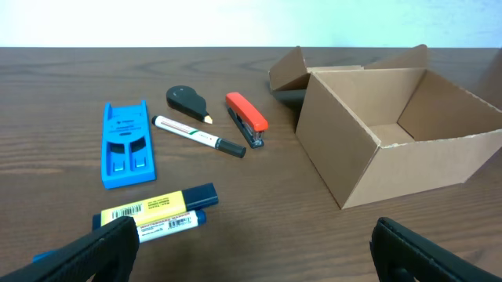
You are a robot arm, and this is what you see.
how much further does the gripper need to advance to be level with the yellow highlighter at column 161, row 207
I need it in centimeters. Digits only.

12.1

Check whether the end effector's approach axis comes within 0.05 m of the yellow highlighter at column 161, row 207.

no

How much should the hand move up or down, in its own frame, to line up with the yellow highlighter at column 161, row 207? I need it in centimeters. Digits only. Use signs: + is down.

9.3

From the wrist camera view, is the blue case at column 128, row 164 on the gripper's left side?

yes

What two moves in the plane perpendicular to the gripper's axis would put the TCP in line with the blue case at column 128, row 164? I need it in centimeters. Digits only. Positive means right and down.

(-13.6, 7.2)

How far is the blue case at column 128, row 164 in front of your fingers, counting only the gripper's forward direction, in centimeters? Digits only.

16.7

